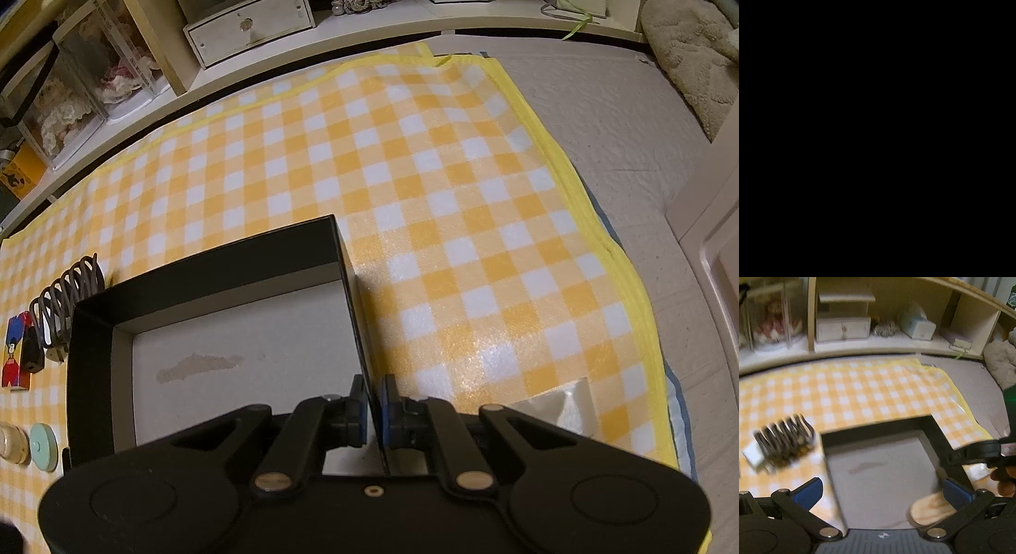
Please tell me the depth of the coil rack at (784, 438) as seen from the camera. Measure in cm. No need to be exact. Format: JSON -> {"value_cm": 25}
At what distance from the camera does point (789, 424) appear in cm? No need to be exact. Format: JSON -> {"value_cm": 27}
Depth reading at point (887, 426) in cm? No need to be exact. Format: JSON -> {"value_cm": 30}
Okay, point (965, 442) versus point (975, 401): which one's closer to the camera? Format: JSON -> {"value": "point (965, 442)"}
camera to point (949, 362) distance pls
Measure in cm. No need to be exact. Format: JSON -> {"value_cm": 63}
